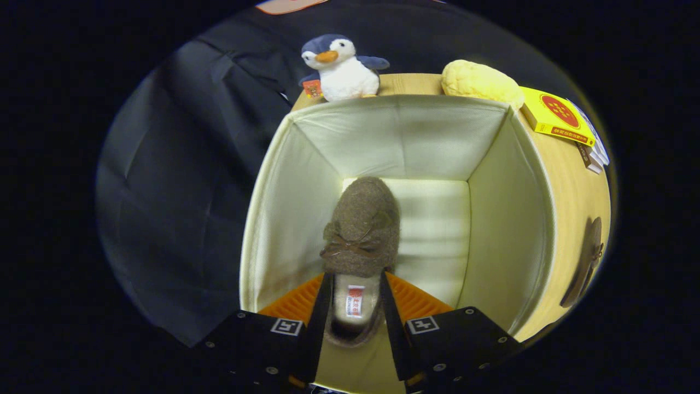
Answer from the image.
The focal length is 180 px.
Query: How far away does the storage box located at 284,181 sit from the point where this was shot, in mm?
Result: 137mm
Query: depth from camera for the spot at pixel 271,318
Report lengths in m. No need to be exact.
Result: 0.06m
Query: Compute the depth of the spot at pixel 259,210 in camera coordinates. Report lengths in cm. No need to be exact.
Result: 12cm
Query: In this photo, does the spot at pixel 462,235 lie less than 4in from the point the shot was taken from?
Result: no
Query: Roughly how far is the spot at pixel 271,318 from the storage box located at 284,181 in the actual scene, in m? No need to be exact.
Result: 0.11m
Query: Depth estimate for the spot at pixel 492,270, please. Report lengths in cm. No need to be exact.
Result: 13cm
